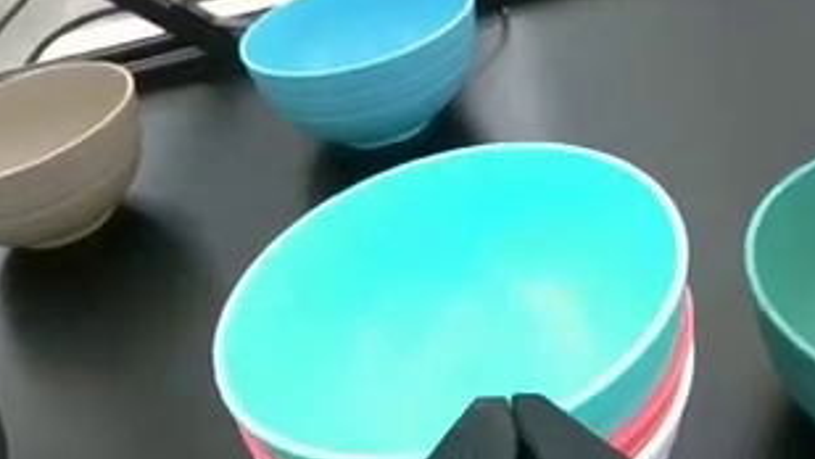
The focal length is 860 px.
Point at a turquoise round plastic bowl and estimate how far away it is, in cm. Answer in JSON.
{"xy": [399, 72], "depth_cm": 49.0}
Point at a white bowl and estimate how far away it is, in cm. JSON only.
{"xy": [6, 138], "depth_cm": 58.2}
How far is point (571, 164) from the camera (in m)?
0.30
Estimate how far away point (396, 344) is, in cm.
33.6
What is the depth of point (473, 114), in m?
0.57
